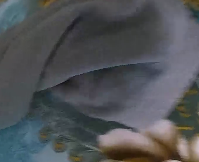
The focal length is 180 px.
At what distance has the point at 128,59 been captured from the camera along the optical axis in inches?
6.05

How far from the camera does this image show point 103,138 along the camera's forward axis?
0.21 meters

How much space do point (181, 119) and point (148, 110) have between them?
0.152 feet

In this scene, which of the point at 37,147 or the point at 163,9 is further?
the point at 37,147

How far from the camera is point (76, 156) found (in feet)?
0.69

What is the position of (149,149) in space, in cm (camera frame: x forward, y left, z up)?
(18.7, -5.8, -7.4)

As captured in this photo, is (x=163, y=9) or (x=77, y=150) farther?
(x=77, y=150)

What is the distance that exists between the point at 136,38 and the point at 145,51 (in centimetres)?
1.3

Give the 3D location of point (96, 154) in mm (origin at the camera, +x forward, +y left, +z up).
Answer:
(204, 3, -88)

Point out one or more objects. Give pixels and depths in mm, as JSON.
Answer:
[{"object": "grey garment", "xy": [79, 60], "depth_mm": 167}]

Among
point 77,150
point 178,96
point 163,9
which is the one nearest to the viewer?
point 163,9

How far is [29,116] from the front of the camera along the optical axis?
24.6cm

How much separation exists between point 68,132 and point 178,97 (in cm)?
13.9

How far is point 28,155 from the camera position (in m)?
0.23

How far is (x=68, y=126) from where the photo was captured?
22.3 cm

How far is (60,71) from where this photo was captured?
176 mm

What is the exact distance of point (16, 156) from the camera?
241 millimetres

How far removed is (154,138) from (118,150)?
4.5 centimetres
